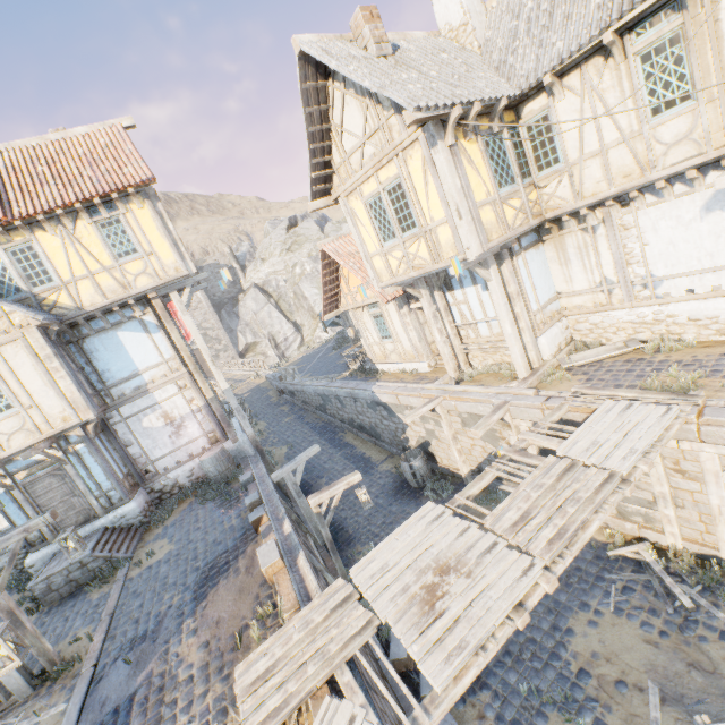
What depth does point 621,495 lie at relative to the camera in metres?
5.63

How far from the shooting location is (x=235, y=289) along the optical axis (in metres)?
50.5

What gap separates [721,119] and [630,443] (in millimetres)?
6204

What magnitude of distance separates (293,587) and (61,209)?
12.2 m

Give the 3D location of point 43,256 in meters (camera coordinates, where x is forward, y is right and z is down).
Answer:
(10.89, -9.58, -3.18)

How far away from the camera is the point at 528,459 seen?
7.06 meters

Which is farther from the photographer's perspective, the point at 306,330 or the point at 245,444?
the point at 306,330

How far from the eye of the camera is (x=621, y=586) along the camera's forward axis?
7.61m

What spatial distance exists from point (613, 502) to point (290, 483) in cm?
875

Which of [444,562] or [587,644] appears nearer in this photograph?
[444,562]

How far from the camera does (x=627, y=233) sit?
9062mm

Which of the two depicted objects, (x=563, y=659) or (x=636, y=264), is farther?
(x=636, y=264)

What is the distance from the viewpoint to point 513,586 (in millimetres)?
4781

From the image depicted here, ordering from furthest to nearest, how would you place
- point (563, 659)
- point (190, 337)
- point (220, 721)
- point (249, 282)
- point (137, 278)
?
point (249, 282) > point (190, 337) > point (137, 278) > point (563, 659) > point (220, 721)

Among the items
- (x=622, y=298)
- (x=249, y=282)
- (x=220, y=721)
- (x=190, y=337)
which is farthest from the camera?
(x=249, y=282)

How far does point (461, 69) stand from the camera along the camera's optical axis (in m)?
9.09

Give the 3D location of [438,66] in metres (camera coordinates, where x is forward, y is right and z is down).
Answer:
(8.98, 1.89, -7.34)

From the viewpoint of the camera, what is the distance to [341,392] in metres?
17.3

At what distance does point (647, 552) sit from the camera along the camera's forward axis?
783cm

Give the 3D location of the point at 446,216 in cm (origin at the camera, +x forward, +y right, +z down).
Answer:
(839, 195, -337)

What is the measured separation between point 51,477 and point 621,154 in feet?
57.5

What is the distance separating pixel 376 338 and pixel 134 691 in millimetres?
13254

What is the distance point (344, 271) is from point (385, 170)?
22.2 ft
